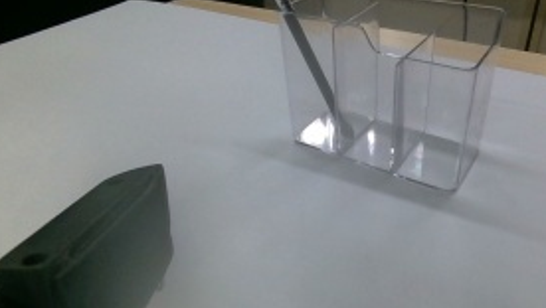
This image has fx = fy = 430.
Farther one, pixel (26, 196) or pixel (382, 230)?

Pixel (26, 196).

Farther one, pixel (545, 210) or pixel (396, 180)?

Pixel (396, 180).

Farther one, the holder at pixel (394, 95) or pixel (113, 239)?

The holder at pixel (394, 95).

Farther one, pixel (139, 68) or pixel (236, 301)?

Pixel (139, 68).

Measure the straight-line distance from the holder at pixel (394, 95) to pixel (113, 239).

About 20.0 cm.

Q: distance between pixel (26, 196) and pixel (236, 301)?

About 17.8 cm.

